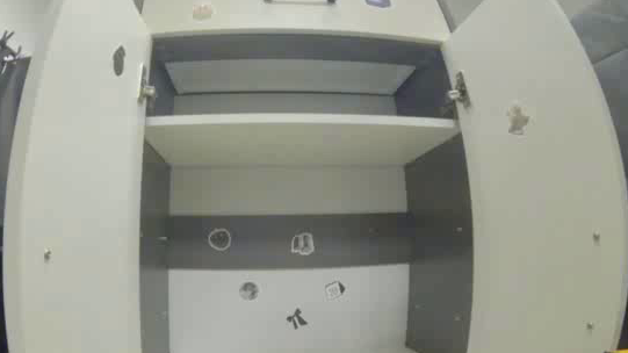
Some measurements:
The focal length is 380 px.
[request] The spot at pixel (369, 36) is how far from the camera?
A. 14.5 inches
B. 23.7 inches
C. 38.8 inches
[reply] B
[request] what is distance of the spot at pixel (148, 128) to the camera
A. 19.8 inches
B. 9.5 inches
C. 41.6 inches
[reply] A
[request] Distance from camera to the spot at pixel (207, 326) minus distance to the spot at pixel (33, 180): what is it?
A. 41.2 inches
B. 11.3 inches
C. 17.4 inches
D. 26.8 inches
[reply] C
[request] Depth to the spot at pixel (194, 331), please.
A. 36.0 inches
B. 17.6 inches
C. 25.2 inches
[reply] C
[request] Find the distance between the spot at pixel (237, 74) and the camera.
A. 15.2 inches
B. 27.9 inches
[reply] B
